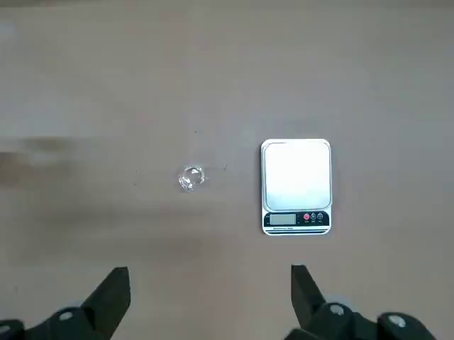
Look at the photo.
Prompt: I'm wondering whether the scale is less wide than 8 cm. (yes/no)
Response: No.

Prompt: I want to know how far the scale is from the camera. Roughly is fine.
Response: 57 cm.

